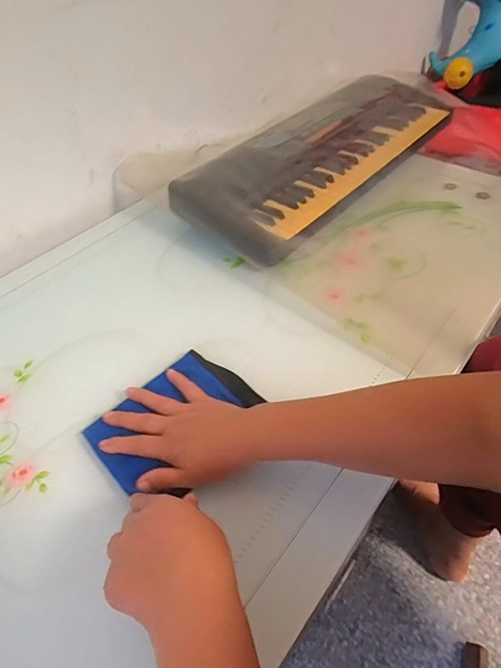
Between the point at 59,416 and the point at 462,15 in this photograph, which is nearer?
the point at 59,416

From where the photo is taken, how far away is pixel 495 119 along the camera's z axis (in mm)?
1360

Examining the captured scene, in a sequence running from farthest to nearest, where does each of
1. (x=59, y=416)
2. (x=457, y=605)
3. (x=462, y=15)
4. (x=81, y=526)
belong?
(x=462, y=15) > (x=457, y=605) > (x=59, y=416) > (x=81, y=526)

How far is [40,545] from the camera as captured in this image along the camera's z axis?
16.62 inches

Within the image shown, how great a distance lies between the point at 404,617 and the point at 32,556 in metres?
0.65

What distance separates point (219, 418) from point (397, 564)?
1.886ft

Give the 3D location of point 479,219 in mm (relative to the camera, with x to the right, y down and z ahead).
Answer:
(426, -213, 759)

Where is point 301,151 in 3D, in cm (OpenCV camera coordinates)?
(10.1, -36.1, 80.6)

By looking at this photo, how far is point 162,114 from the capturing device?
845mm

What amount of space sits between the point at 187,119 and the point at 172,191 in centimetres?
28.3

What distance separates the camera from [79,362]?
57.6cm

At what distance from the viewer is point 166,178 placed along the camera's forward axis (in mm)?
815

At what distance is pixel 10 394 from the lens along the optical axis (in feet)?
1.79

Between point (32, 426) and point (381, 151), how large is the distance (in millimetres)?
815

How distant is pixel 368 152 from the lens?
0.84 metres

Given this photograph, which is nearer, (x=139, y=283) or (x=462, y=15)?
(x=139, y=283)

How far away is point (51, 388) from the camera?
54.9cm

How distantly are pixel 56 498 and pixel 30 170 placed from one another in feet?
1.79

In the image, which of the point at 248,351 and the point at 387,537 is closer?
the point at 248,351

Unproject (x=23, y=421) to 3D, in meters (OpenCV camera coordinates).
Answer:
(-0.289, 0.111, 0.519)

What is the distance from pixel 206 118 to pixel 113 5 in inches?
10.72

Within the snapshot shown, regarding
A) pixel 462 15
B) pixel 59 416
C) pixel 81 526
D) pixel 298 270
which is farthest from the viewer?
pixel 462 15

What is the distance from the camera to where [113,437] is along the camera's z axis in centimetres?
47.4
